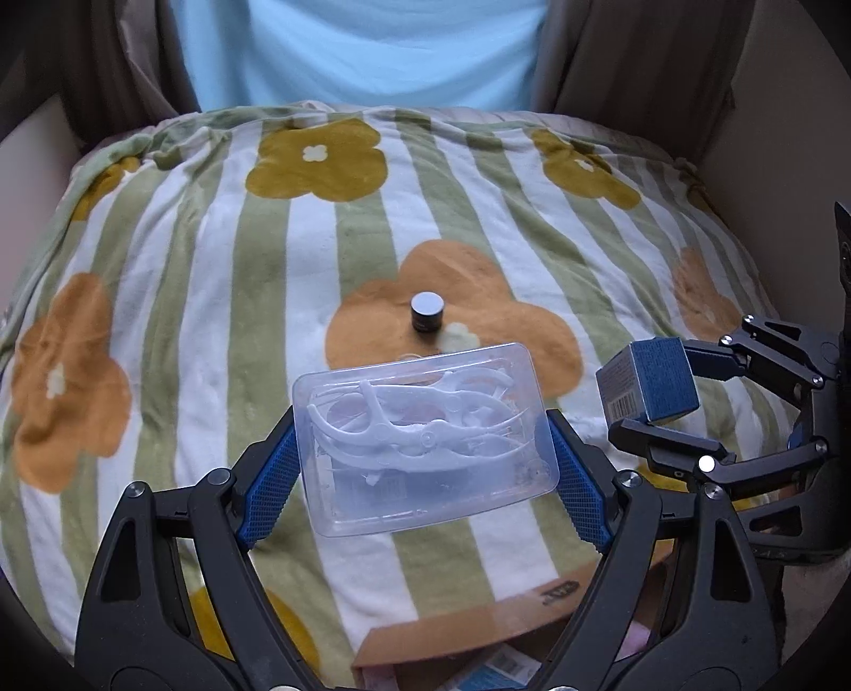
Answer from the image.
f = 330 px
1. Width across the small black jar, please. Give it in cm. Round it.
3 cm
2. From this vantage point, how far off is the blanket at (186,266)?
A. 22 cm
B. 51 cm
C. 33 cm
C
